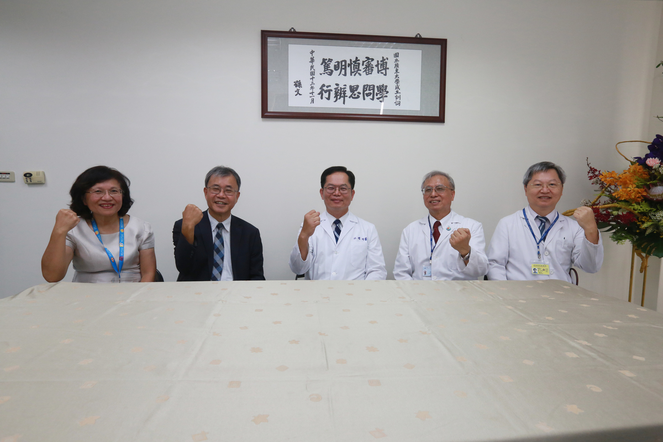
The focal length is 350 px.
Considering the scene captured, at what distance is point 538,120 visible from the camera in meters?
2.88

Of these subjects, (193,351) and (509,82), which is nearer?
(193,351)

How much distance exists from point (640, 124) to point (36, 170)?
4.75m

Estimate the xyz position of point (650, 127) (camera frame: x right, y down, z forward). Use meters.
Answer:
(2.64, -0.78, 2.91)

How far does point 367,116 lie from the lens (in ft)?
8.91

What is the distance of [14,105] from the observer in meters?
2.49

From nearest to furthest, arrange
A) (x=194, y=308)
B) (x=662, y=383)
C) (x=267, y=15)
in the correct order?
(x=662, y=383)
(x=194, y=308)
(x=267, y=15)

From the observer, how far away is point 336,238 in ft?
7.84

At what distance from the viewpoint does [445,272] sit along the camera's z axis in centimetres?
228

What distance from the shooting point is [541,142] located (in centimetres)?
289

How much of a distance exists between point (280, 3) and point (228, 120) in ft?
3.11

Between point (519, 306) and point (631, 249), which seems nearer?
point (519, 306)

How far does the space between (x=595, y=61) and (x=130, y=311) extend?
367 cm

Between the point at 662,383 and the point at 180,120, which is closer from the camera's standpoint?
the point at 662,383

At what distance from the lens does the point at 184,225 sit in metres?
1.89

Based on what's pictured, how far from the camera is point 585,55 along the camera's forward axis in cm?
286

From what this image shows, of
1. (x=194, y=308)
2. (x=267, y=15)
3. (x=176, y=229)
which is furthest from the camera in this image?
(x=267, y=15)

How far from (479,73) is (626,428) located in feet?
8.99

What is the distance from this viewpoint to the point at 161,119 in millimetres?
2600

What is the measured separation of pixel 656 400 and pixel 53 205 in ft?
10.9

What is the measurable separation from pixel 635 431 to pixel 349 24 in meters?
2.80

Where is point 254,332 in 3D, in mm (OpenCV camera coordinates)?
(-221, 320, 1009)

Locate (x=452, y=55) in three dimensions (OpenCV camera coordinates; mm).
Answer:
(953, -1301, 2760)
